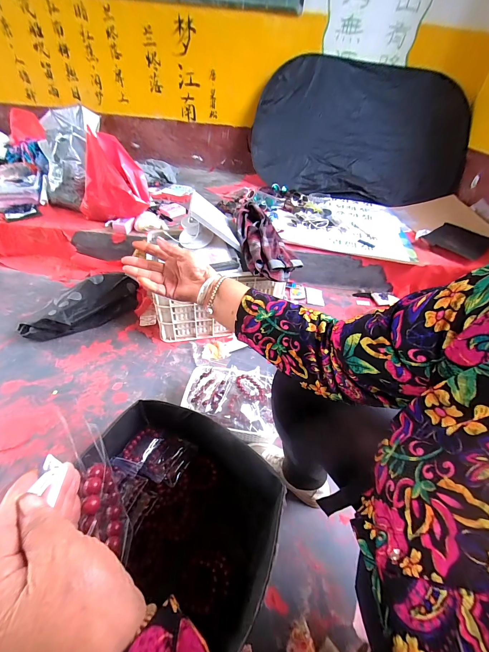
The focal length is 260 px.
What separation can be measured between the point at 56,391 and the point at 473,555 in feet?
3.39

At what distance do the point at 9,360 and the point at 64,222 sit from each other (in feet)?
2.60

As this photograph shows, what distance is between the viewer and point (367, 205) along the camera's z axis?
1805 mm

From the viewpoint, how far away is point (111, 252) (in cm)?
136.7

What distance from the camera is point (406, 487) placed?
23.1 centimetres

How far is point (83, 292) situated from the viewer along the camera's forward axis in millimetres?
1085

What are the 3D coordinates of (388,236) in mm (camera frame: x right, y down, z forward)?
(813, -505, 1491)

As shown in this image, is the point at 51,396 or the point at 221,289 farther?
the point at 51,396

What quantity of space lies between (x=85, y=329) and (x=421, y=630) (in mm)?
1169

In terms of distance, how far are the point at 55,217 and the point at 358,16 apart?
1981 mm

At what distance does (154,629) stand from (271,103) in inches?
101.30

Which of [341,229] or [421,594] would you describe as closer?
[421,594]

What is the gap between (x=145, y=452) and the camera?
0.65m

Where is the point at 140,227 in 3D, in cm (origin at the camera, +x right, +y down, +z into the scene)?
(-51.4, -48.9, 130.9)

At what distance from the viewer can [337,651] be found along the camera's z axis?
0.50m

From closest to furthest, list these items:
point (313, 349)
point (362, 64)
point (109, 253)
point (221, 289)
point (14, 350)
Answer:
1. point (313, 349)
2. point (221, 289)
3. point (14, 350)
4. point (109, 253)
5. point (362, 64)

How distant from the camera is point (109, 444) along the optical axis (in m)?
0.61

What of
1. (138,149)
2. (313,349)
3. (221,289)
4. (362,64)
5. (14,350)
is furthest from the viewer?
(138,149)

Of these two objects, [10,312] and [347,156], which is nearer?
[10,312]

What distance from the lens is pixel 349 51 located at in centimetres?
165.2

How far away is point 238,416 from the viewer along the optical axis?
0.73m

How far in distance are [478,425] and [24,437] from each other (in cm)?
99.5

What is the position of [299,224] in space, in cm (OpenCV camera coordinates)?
(30.7, -57.2, 148.8)
